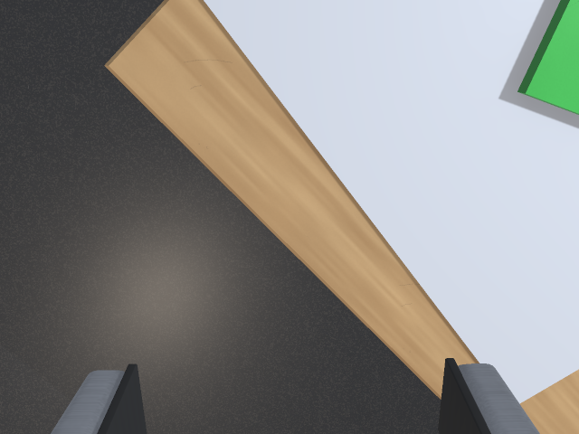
The point at (x=240, y=274) is more remote from the camera than the point at (x=400, y=217) by 103 centimetres.
Along the optical axis, the point at (x=270, y=292) is offset behind the point at (x=413, y=200) by 105 centimetres.
Relative to the camera, the point at (x=216, y=432) is deeper than the point at (x=340, y=251) by 117 centimetres.
From the lens, the point at (x=359, y=198) is about 27 centimetres away.
The point at (x=216, y=432) and the point at (x=413, y=200) are 135 centimetres apart.
